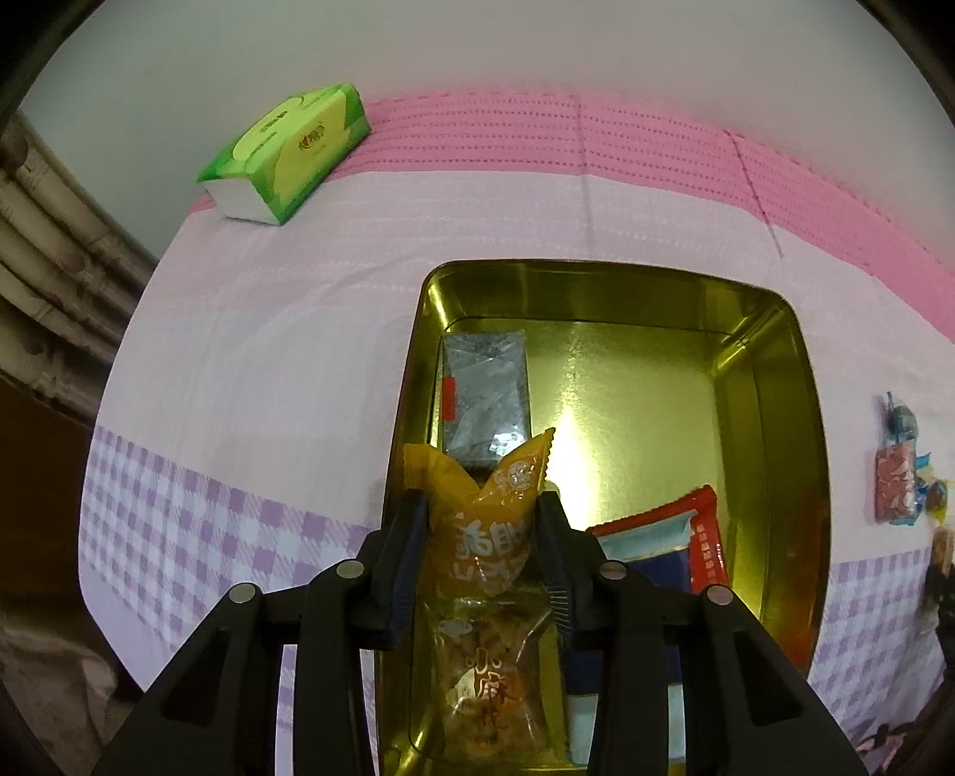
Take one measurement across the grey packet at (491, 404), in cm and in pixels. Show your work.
True size: about 3.0 cm
Edge pixels: (454, 406), (529, 403)
Apparent size = sqrt((529 - 454)^2 + (406 - 403)^2) = 75 px
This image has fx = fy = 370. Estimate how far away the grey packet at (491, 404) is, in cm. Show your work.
Distance = focal length * true size / apparent size = 370 * 3.0 / 75 = 14.8 cm
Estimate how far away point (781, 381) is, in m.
0.14
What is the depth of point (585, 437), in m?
0.17
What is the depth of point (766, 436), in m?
0.15
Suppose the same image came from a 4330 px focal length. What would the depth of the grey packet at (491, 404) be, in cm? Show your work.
Distance = focal length * true size / apparent size = 4330 * 3.0 / 75 = 173.2 cm
